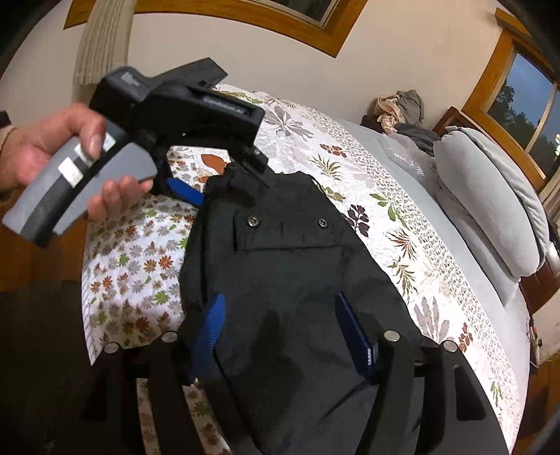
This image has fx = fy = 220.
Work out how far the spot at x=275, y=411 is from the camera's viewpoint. 12.6 cm
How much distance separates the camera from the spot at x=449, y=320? 32.7 cm
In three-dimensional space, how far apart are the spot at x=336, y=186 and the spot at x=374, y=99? 172.6 cm
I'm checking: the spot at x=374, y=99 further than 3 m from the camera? no
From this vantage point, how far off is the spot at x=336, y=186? 42.8 cm
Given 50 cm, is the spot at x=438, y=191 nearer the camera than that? no
